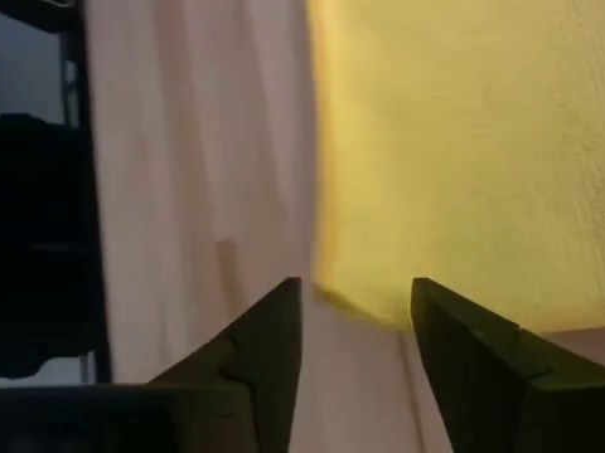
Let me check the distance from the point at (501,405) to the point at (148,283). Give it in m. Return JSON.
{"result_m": 0.197}
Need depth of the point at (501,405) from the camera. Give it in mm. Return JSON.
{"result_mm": 64}
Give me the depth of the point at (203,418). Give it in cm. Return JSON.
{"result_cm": 3.8}
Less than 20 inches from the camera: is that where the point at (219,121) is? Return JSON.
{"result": true}
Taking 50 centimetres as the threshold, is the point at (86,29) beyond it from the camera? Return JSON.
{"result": false}
